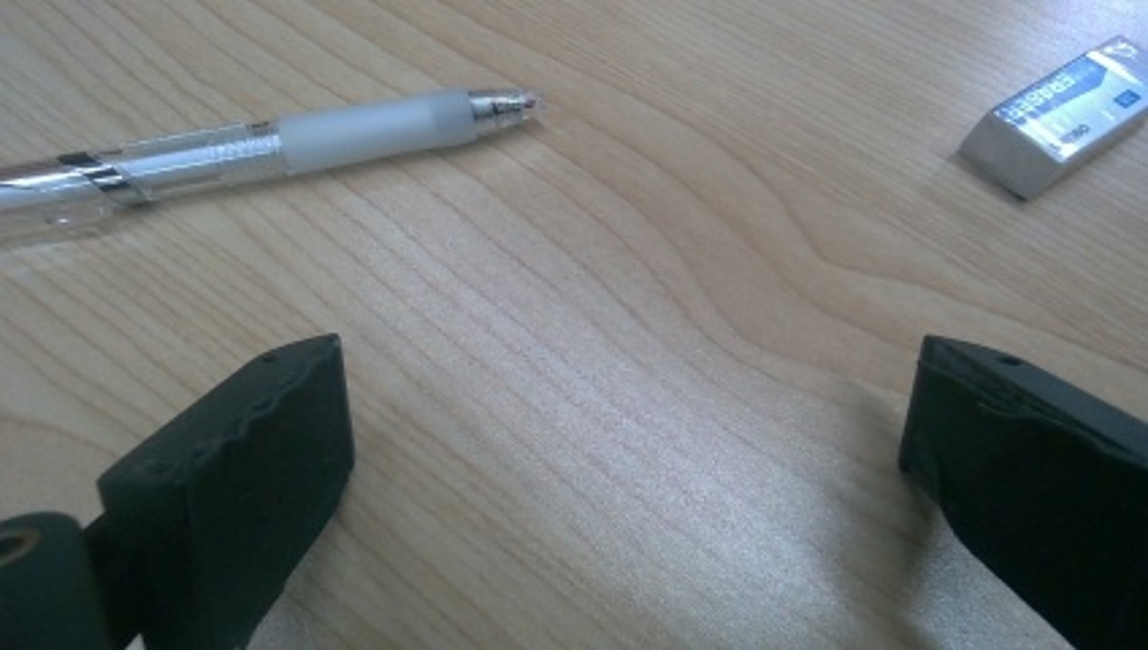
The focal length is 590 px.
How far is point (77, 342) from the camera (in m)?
0.108
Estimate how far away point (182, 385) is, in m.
0.104
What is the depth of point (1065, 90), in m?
0.121
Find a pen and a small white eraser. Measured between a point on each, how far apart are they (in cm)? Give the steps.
Pen: pixel (60, 193), depth ≈ 11.4 cm
Small white eraser: pixel (1054, 125), depth ≈ 11.6 cm
Difference in the image plane ≈ 19.6 cm
Depth difference = 11.6 − 11.4 = 0.2 cm
Distance = √(difference in the image plane² + depth difference²) = √(19.6² + 0.2²) = 19.6 cm
